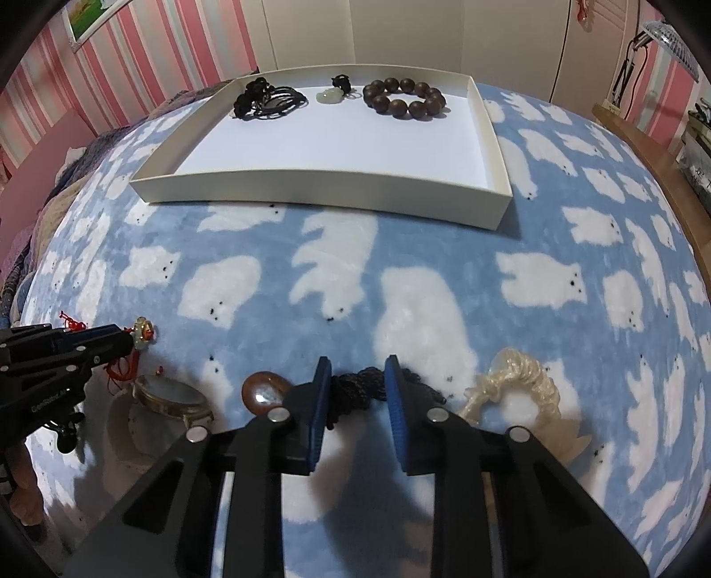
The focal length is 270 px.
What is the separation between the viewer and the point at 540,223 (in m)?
0.169

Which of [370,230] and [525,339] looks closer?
[525,339]

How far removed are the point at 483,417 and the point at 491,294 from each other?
71mm

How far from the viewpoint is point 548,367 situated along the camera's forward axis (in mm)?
124

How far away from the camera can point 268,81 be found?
0.288m

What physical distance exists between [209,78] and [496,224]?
2.038m

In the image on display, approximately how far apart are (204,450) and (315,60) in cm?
116.8

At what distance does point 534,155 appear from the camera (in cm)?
20.6

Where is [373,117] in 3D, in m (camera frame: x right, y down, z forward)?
(0.019, -0.180, 0.240)

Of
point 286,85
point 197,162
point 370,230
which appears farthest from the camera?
point 286,85

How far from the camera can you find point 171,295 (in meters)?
0.162

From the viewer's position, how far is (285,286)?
0.158 m

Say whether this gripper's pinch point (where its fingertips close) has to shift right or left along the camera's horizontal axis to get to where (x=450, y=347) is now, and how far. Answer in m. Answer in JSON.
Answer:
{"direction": "right", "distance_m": 0.049}

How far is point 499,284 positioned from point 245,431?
152 millimetres

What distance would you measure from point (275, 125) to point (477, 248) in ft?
0.789

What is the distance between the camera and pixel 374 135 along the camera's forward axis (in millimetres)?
223

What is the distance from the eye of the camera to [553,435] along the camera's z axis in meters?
0.103

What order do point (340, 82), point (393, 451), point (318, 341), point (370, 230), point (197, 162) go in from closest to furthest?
point (393, 451), point (318, 341), point (370, 230), point (197, 162), point (340, 82)

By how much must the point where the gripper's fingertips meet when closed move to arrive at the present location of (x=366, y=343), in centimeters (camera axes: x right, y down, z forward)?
(0.4, -1.0, 1.1)

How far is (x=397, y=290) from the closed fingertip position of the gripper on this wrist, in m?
0.049

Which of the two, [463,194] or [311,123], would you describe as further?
[311,123]

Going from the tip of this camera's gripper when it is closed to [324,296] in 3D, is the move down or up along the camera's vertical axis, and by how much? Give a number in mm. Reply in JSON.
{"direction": "up", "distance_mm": 34}

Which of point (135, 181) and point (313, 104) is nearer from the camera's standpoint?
point (135, 181)

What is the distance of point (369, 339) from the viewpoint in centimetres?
14.1

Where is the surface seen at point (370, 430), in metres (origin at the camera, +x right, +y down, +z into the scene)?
(0.007, 0.066, 0.120)

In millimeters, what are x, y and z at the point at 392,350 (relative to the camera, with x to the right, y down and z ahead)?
(19, 30, 138)

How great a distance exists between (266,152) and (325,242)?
13.1 cm
